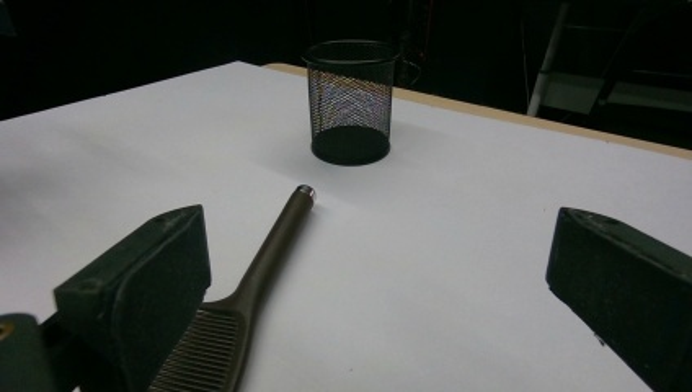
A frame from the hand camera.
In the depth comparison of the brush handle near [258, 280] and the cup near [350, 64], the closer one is the brush handle.
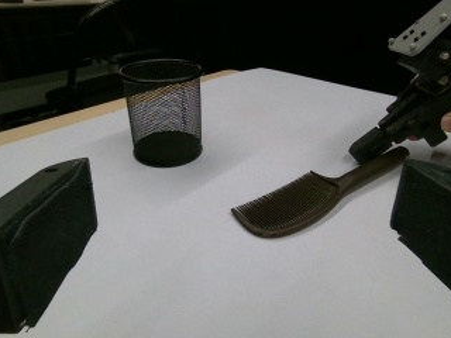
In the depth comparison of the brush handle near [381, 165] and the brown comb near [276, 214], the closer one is the brown comb.
